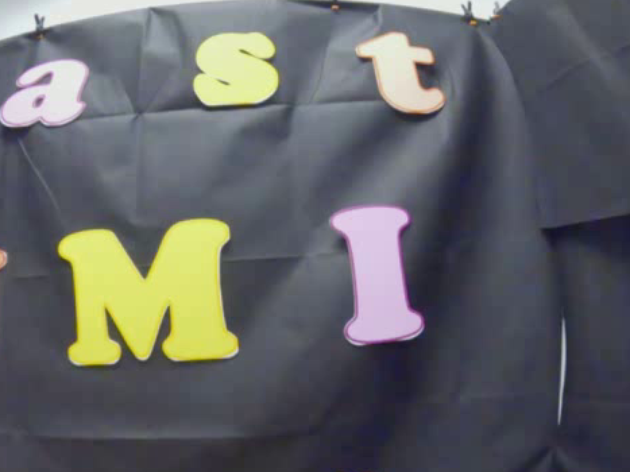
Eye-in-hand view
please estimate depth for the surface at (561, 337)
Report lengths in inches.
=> It's about 33.4 in away.
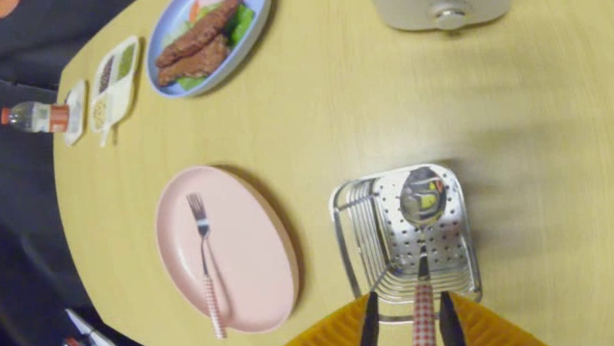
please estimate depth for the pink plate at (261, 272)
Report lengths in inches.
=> It's about 12.4 in away.
